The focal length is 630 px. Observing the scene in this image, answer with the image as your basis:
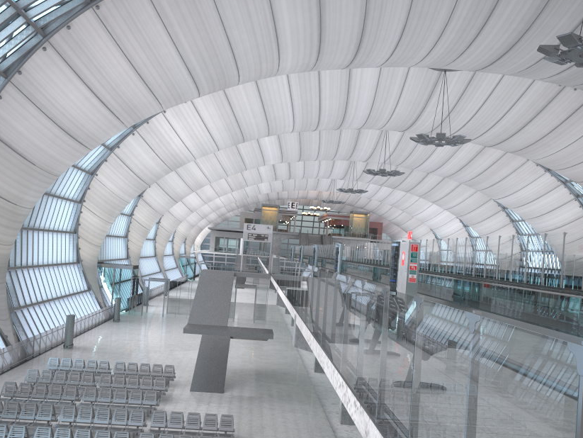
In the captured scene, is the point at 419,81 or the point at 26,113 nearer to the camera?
the point at 26,113

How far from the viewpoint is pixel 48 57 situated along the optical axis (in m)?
25.5

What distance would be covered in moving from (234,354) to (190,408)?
12.7 meters

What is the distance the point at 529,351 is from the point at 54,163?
100.0ft

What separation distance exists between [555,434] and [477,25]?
2989 centimetres

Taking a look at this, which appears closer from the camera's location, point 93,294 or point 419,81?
point 419,81

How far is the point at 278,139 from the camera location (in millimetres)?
63337

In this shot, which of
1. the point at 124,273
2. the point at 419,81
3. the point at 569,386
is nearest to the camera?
the point at 569,386

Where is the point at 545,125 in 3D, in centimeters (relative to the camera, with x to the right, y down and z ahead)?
(1885, -689, 4692)

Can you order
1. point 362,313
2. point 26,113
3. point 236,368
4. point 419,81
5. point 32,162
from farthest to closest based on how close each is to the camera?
point 419,81
point 236,368
point 32,162
point 26,113
point 362,313

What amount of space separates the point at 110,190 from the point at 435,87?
24632 millimetres

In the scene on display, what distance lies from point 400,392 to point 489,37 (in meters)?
29.2

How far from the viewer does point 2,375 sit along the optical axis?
26.7 metres

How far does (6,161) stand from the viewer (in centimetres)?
2786

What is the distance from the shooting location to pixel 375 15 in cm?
2819

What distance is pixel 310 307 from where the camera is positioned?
1048 centimetres

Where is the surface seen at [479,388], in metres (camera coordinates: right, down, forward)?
(0.83, 0.75, 2.76)

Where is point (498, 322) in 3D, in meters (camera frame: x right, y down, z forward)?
(0.86, 0.43, 2.62)

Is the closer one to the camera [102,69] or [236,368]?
[102,69]

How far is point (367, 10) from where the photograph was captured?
27847 mm

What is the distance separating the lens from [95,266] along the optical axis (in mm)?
49175

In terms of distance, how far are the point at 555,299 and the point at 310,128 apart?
40.2 meters

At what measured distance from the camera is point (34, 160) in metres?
28.9
